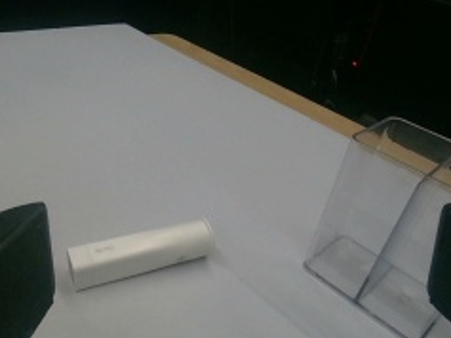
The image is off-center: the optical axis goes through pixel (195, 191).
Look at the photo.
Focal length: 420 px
Locate the white cylinder in 3D relative to the camera. Output x, y, z in centimeters, where the axes are x forward, y right, z up. Answer: (24.2, -4.4, -3.8)
